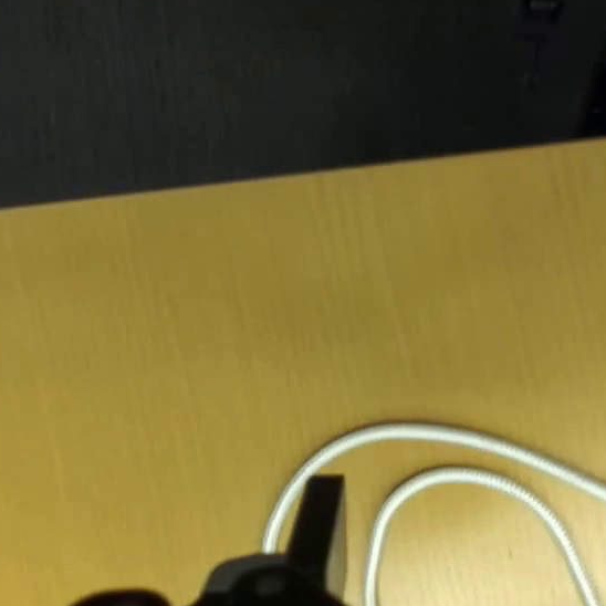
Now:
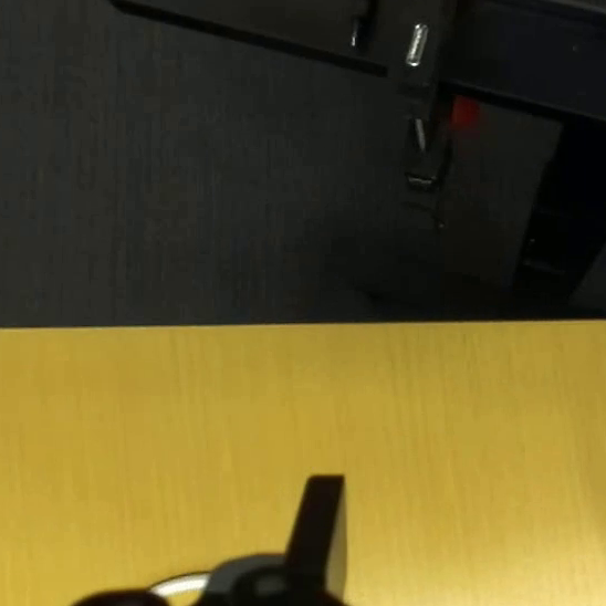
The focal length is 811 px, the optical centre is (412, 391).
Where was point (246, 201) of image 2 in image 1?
[258, 122]
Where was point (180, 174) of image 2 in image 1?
[187, 100]
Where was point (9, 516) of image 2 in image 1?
[169, 389]
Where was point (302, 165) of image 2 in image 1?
[313, 78]
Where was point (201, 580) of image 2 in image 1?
[380, 431]
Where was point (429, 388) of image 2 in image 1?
[596, 211]
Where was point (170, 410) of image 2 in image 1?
[325, 262]
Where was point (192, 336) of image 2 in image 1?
[338, 182]
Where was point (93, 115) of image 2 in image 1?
[88, 46]
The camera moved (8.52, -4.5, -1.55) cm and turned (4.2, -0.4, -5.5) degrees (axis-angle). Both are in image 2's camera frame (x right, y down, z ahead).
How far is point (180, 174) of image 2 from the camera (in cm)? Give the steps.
Match in image 1: (187, 100)
Lens distortion: small
Corrected for the turn = (187, 100) rotated by (-4.2, 0.4, 5.5) degrees = (224, 147)
Parallax in x = 224 - 180 = 44 px
Pixels from centre = 224 - 412 = -188 px
Depth = (focal length × move right - pixels from centre × move ahead) / parallax = (811 × 8.52 - (-188) × (-1.55)) / 44 = (6909.72 - 291.4) / 44 = 6618.32 / 44 = 150.4 cm
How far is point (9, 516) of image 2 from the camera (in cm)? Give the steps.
Match in image 1: (169, 389)
Lens distortion: small
Corrected for the turn = (169, 389) rotated by (-4.2, 0.4, 5.5) degrees = (173, 425)
Parallax in x = 173 - 9 = 164 px
Pixels from centre = 173 - 412 = -239 px
Depth = (focal length × move right - pixels from centre × move ahead) / parallax = (811 × 8.52 - (-239) × (-1.55)) / 164 = (6909.72 - 370.45) / 164 = 6539.27 / 164 = 39.9 cm
